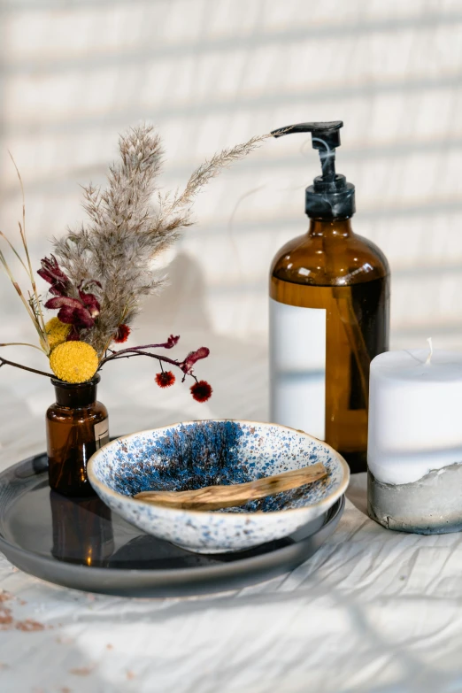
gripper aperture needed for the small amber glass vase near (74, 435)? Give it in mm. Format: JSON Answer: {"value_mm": 36}
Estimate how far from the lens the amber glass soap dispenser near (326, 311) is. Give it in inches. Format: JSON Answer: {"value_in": 34.7}
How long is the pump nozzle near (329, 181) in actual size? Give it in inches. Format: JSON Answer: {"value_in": 2.3}
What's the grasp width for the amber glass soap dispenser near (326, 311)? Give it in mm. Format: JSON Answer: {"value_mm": 72}
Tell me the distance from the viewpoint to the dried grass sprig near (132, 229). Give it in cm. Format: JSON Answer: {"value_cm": 82.1}
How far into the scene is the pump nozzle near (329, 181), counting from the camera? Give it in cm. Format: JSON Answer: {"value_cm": 86.4}
